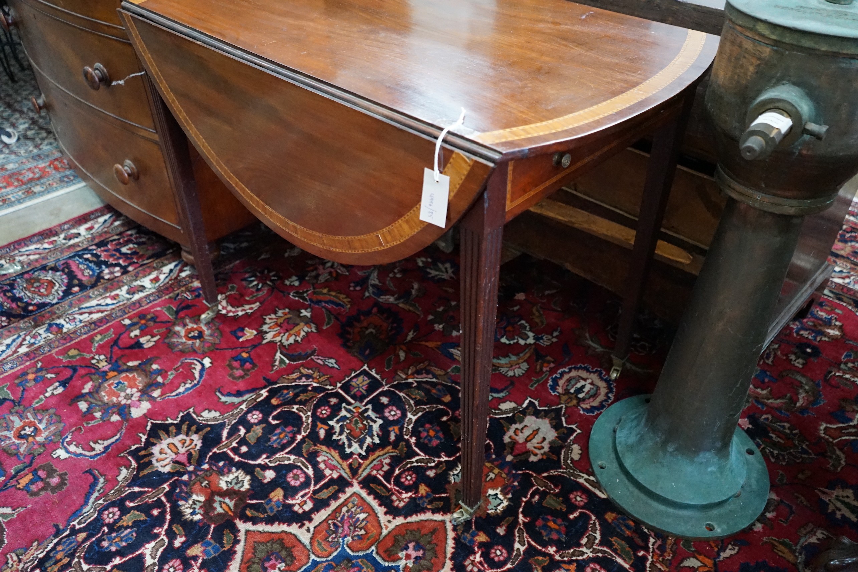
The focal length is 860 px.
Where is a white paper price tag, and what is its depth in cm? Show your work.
Pixel: (435, 198)
Opposite edges: (431, 169), (436, 226)
Apparent span = sqrt((436 - 431)**2 + (226 - 169)**2) = 57 px
Actual span ~ 8.4 cm
Depth = focal length * actual span / apparent span = 860 * 8.4 / 57 = 126.7 cm
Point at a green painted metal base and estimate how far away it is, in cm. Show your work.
Pixel: (663, 507)
Opposite edges: (589, 454), (756, 517)
Apparent span = sqrt((756 - 589)**2 + (517 - 454)**2) = 178 px
Actual span ~ 34.2 cm
Depth = focal length * actual span / apparent span = 860 * 34.2 / 178 = 165.2 cm
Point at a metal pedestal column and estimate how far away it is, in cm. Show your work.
Pixel: (702, 393)
Opposite edges: (659, 530), (762, 211)
Apparent span = sqrt((762 - 659)**2 + (530 - 211)**2) = 335 px
Actual span ~ 62.7 cm
Depth = focal length * actual span / apparent span = 860 * 62.7 / 335 = 161.0 cm
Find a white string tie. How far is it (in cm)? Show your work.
Pixel: (441, 138)
Opposite edges: (435, 181), (463, 107)
Apparent span = sqrt((463 - 435)**2 + (181 - 107)**2) = 79 px
Actual span ~ 11.4 cm
Depth = focal length * actual span / apparent span = 860 * 11.4 / 79 = 124.1 cm
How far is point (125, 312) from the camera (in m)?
2.175
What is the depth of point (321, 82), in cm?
138.0
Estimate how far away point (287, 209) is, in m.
1.577
